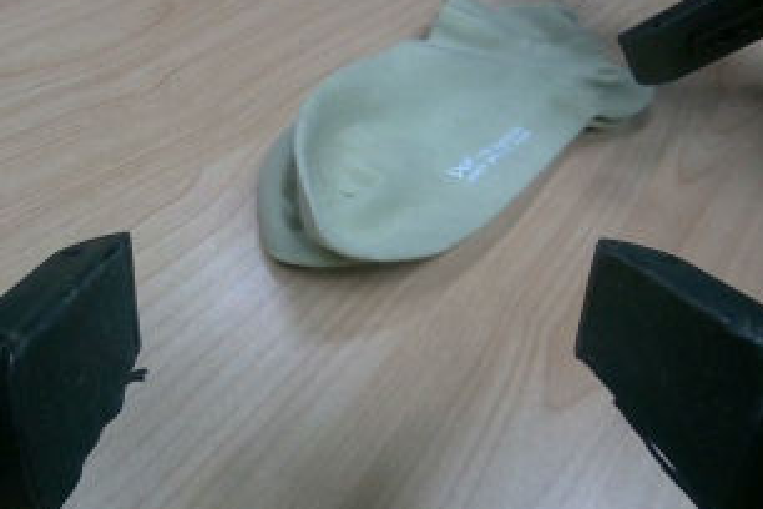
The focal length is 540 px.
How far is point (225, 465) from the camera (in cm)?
13.0
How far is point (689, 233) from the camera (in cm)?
19.7
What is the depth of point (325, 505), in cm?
12.6
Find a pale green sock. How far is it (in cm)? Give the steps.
Position in the image: (442, 155)
Opposite edges: (382, 53), (493, 219)
Span in the image = √((493 − 382)² + (219 − 53)²) = 200 px
True span ≈ 7.5 cm
Depth = focal length × true span / span in the image = 540 × 7.5 / 200 = 20.2 cm
